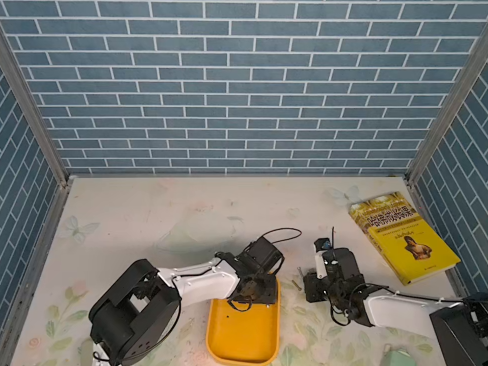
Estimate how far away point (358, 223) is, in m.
1.10
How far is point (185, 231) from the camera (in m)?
1.09
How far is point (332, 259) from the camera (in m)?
0.76
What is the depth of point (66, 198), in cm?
117.8
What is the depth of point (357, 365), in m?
0.85
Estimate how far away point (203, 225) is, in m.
1.11
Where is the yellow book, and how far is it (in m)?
(415, 252), 1.011 m
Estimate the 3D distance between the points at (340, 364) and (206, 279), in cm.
45.7
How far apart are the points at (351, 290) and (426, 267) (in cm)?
36.2
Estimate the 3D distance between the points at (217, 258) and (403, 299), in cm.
32.9
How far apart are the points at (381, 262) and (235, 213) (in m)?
0.44
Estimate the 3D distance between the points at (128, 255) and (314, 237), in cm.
51.9
